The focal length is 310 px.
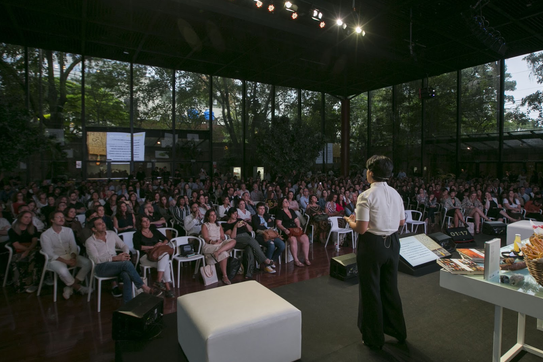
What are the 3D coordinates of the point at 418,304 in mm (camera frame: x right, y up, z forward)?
(1518, -1266, 3146)

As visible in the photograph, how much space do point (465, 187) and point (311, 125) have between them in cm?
713

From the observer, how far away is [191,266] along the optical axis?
17.5ft

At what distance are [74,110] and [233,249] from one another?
8833 millimetres

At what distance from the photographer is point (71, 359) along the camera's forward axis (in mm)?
2818

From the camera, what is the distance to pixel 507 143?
10883 millimetres

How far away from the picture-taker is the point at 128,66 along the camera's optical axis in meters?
11.2

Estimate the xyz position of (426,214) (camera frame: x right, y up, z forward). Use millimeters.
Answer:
(4308, -933, 8381)

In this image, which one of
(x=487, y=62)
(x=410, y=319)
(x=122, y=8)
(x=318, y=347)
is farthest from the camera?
(x=487, y=62)

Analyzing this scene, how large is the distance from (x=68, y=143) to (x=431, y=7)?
1121cm

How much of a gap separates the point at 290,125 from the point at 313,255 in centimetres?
620

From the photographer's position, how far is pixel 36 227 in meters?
4.97

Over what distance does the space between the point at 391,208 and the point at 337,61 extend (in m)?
9.60

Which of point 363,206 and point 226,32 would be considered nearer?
point 363,206

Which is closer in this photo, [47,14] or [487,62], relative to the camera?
[47,14]

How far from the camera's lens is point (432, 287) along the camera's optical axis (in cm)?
354

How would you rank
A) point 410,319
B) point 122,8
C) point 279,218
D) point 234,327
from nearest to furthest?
point 234,327 < point 410,319 < point 279,218 < point 122,8

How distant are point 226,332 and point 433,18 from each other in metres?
8.84

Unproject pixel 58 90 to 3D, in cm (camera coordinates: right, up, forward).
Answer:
(-679, 292, 1031)

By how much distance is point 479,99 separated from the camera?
11.5 metres

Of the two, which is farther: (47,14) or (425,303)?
(47,14)

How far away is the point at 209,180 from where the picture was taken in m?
11.3

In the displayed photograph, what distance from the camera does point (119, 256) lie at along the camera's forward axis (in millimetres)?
3815
